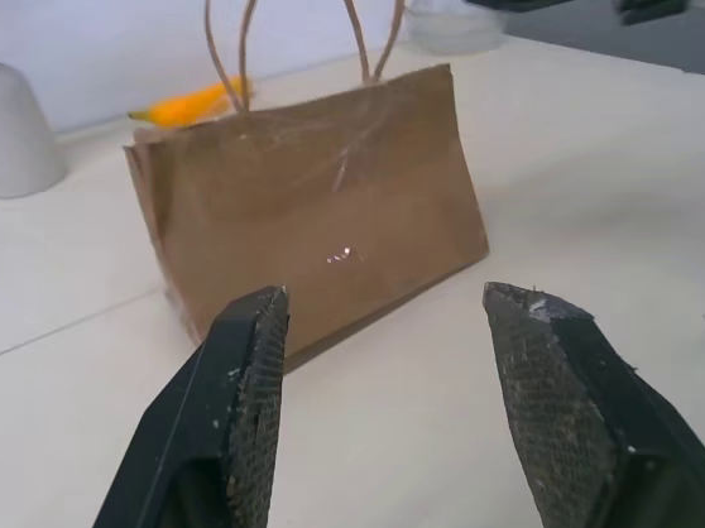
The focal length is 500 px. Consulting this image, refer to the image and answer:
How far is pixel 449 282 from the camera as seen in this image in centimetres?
33.0

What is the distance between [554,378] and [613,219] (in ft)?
1.104

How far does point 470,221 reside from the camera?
13.11 inches

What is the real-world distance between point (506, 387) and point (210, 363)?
55 millimetres

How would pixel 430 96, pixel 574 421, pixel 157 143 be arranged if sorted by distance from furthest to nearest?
pixel 430 96 → pixel 157 143 → pixel 574 421

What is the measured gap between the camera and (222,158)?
25.0 centimetres

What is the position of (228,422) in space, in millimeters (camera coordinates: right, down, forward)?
(-15, 20, 63)

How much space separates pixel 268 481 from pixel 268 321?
0.025 m

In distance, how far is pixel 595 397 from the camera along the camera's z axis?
64mm

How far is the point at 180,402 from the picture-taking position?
67 millimetres

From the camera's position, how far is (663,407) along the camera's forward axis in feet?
0.211

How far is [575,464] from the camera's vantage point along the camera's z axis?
6.7cm

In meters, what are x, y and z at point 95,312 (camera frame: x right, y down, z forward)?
(-0.174, 0.033, 0.338)

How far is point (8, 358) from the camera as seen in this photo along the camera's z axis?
0.311 meters

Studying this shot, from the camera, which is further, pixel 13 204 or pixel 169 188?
pixel 13 204

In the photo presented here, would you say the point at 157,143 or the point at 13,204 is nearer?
the point at 157,143

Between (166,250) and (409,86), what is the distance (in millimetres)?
171

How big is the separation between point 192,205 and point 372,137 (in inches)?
4.41

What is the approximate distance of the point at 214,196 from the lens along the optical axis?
249mm

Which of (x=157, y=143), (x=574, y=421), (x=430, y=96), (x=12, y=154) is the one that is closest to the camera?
(x=574, y=421)

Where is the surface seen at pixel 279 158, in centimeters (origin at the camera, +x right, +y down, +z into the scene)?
(-3.8, -5.6, 26.5)

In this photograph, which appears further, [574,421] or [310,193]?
[310,193]

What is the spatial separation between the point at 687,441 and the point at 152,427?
67 mm
